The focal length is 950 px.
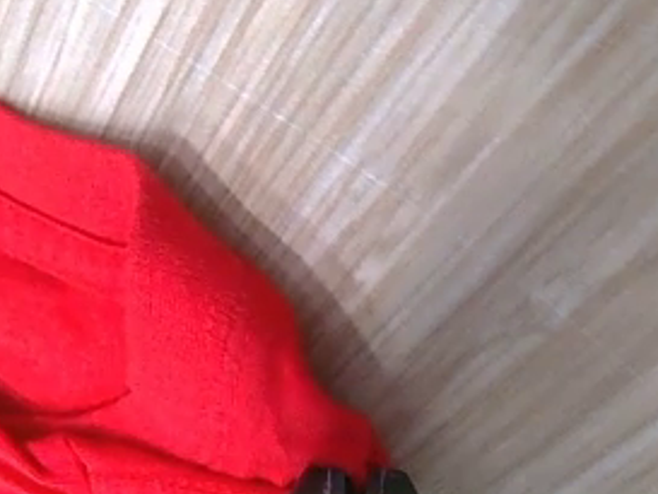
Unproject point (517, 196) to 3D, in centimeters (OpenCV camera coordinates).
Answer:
(2.4, -0.6, 11.9)

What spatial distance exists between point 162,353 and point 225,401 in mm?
12

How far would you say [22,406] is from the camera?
172 mm

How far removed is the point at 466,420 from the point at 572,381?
1.8cm

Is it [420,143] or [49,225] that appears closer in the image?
[420,143]

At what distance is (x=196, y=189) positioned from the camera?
14.5cm

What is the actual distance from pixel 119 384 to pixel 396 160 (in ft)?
0.21

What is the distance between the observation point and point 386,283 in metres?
0.13

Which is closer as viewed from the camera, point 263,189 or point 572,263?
point 572,263

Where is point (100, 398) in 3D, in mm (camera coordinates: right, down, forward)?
(-40, 27, 164)

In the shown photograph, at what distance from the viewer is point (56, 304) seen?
16.1 cm

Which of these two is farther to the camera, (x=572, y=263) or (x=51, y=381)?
(x=51, y=381)

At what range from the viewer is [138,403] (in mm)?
156

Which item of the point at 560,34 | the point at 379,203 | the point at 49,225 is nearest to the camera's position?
the point at 560,34

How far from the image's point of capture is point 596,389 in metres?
0.12

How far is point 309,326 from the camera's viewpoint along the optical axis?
0.472 ft

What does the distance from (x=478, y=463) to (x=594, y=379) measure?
0.02 m

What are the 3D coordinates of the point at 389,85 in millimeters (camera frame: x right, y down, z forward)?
(8, -20, 122)

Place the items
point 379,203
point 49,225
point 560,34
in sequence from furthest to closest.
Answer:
1. point 49,225
2. point 379,203
3. point 560,34

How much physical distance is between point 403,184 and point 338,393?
3.7 cm

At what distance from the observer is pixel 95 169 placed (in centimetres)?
14.9

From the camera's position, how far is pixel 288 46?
0.13m

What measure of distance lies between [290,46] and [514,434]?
0.202ft
